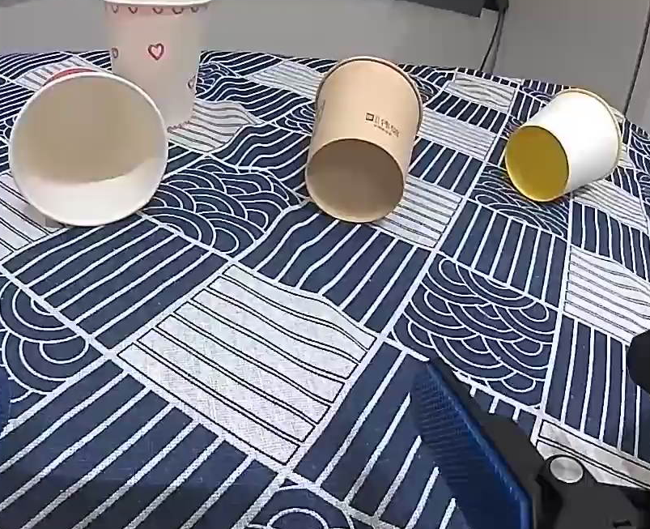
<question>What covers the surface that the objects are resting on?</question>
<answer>It is covered by a navy blue and white patterned cloth with stripes and curved, wave-like designs.</answer>
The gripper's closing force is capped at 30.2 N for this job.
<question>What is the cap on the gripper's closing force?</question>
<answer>30.2 N</answer>
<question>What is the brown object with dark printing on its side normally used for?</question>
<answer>It is normally used for holding a drink.</answer>
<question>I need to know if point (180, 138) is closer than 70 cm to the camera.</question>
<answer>yes</answer>
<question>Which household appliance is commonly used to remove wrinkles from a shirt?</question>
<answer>An iron</answer>
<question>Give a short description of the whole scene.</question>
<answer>Four paper cups are on a table covered with a blue and white patterned cloth. Three of them lie on their sides, while one with red hearts stands upright at the back left. Part of a dark gripper with a blue pad shows at the lower right.</answer>
